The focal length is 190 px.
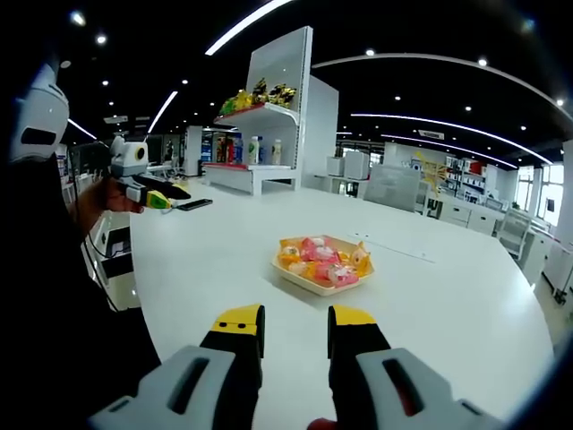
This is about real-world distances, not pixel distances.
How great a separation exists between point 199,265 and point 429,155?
23.917ft

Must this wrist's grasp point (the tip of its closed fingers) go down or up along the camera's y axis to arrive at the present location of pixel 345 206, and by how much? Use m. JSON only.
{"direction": "up", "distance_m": 0.103}

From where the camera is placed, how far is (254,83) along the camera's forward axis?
1357 millimetres

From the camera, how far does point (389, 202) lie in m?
1.417

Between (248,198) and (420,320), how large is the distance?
915mm

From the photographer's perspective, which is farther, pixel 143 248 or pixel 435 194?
pixel 435 194

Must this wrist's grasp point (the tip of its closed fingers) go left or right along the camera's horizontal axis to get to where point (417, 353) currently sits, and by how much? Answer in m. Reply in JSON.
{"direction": "right", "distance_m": 0.158}

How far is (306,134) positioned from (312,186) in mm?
888

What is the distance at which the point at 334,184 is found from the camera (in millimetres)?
3238

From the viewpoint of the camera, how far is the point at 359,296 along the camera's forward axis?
0.987 ft

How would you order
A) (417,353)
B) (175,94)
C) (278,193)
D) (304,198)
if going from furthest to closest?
(175,94)
(278,193)
(304,198)
(417,353)

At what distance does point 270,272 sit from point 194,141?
7.452 m

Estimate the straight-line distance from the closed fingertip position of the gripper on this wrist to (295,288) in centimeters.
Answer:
20.7

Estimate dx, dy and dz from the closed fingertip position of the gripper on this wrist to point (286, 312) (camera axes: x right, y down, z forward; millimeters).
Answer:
(-24, 92, 135)

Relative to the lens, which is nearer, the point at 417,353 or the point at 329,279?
the point at 417,353

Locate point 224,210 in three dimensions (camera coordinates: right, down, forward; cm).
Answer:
(-29.7, -2.3, 75.4)

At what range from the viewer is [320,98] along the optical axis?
2.938 m

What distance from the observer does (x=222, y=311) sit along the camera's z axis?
0.807 ft

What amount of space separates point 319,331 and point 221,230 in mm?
426

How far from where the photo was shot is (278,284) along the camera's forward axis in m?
0.330

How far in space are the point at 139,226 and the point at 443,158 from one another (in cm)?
766.9

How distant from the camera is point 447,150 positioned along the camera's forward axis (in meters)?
4.787

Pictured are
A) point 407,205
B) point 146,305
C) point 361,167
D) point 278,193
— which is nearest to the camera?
point 146,305

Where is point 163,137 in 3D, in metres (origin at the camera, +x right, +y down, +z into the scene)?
(-4.794, -2.842, 5.211)

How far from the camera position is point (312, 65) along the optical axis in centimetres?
254.6

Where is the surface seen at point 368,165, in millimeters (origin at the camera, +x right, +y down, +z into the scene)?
(1098, -754, 2618)

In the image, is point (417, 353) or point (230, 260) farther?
point (230, 260)
